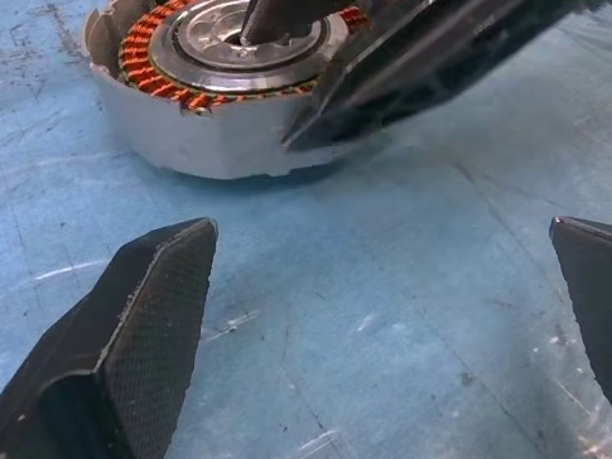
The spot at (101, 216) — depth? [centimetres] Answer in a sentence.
The depth is 14.0 cm.

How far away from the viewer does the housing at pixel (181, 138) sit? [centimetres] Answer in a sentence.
It's 12.7 cm away.

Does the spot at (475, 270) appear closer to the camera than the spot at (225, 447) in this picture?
no

